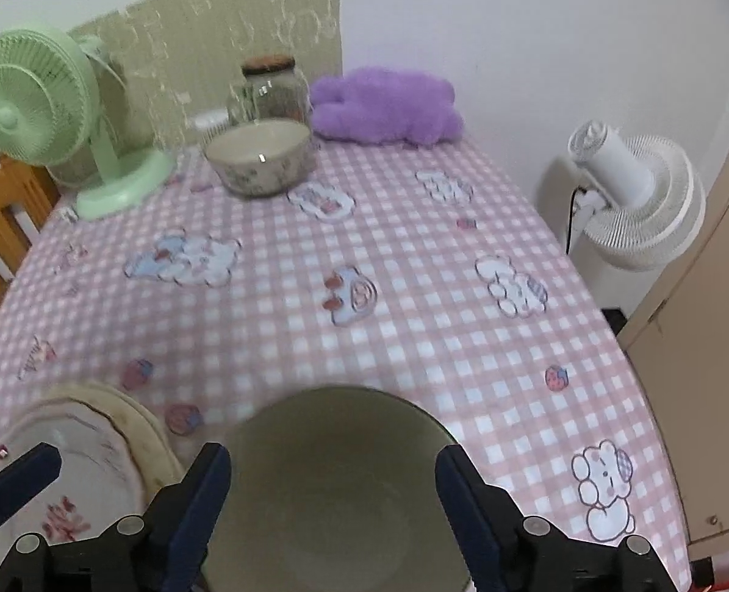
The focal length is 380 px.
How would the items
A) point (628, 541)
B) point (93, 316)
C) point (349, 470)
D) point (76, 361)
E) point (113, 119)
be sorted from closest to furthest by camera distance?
point (628, 541)
point (349, 470)
point (76, 361)
point (93, 316)
point (113, 119)

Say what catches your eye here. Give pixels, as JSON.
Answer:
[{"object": "olive bowl", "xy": [335, 547]}]

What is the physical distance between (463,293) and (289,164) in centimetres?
22.7

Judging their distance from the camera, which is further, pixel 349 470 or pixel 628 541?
pixel 349 470

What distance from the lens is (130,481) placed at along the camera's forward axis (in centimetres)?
16.7

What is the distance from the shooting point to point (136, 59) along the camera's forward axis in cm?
42.2

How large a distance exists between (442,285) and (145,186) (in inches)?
16.51

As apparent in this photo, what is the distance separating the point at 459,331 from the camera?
30.8cm

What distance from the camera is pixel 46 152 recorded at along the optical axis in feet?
1.032

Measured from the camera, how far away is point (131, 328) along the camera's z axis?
0.302m

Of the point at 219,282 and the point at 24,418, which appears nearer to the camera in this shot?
the point at 24,418

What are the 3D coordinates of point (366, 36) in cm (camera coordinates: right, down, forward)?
(1.3, -41.0, 48.7)

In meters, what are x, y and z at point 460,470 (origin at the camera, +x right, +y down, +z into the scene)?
(0.027, 0.047, 0.093)

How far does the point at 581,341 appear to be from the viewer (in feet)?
1.006

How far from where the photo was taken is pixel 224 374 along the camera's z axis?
27.4 centimetres

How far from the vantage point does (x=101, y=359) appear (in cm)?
27.8

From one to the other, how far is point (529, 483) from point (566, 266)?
0.245 metres

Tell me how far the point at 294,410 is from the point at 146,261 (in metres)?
0.297
